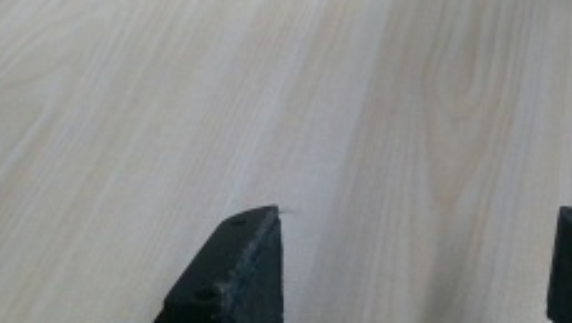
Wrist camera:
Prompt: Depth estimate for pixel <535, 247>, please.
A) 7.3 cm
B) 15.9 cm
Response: B

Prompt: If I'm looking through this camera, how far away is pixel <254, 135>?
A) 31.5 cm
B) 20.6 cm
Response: B

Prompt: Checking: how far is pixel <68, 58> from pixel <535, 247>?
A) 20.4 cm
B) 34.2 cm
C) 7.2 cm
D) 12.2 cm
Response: A

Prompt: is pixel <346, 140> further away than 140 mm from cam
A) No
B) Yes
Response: B

